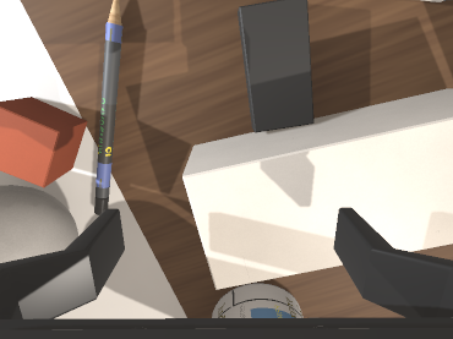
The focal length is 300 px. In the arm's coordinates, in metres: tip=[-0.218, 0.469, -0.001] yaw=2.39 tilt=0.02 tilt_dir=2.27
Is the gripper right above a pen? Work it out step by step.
Pen: pixel (108, 105)
Going straight down, the gripper lands at: (228, 210)
Offset right in the image: about -0.063 m
Offset up in the image: about 0.040 m
Image right, in the arm's axes = (cos(yaw), sin(yaw)) = (cos(2.39), sin(2.39)) = (-0.731, 0.683)
Image up, in the arm's axes = (-sin(yaw), cos(yaw)) = (-0.683, -0.731)
Move = offset right * image right + offset up * image up = -0.063 * (-0.731, 0.683) + 0.040 * (-0.683, -0.731) = (0.019, -0.072) m
New position = tip + move = (-0.218, 0.469) + (0.019, -0.072) = (-0.199, 0.397) m
Distance to move = sqrt(0.019^2 + (-0.072)^2) = 0.074 m
Lined up (within 0.02 m)? 0.074 >= 0.02, so no
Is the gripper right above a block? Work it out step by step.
Block: pixel (277, 63)
Going straight down, the gripper lands at: (228, 210)
Offset right in the image: about 0.025 m
Offset up in the image: about 0.061 m
Image right, in the arm's axes = (cos(yaw), sin(yaw)) = (cos(2.39), sin(2.39)) = (-0.731, 0.683)
Image up, in the arm's axes = (-sin(yaw), cos(yaw)) = (-0.683, -0.731)
Move = offset right * image right + offset up * image up = 0.025 * (-0.731, 0.683) + 0.061 * (-0.683, -0.731) = (-0.060, -0.028) m
New position = tip + move = (-0.218, 0.469) + (-0.060, -0.028) = (-0.278, 0.441) m
Distance to move = sqrt((-0.060)^2 + (-0.028)^2) = 0.066 m
Lined up (within 0.02 m)? 0.066 >= 0.02, so no
